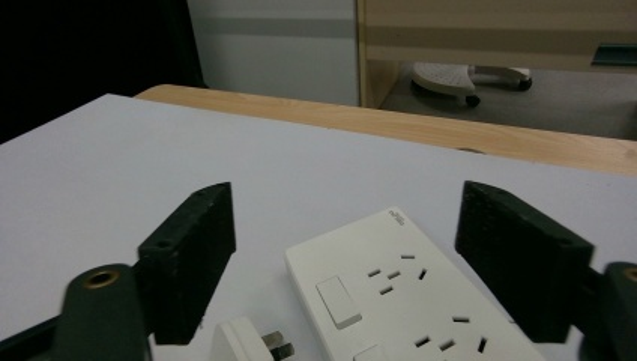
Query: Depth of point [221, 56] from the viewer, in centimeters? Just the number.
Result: 163.4
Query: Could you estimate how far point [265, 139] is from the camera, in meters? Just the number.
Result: 0.367
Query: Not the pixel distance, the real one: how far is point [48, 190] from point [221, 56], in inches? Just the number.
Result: 57.5
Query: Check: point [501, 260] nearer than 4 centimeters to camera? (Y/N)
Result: N
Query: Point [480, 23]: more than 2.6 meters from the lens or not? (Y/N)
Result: N
